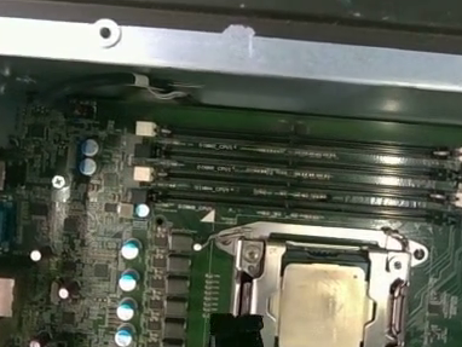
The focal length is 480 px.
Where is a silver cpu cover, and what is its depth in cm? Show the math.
Position in the image: (328, 288)
Opposite edges: (234, 298), (405, 307)
Span in the image = sqrt((405 - 234)^2 + (307 - 298)^2) = 171 px
Actual span ≈ 8.1 cm
Distance = focal length * actual span / span in the image = 480 * 8.1 / 171 = 22.7 cm
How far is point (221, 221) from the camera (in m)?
0.23
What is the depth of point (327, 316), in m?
0.22
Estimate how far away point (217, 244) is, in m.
0.23
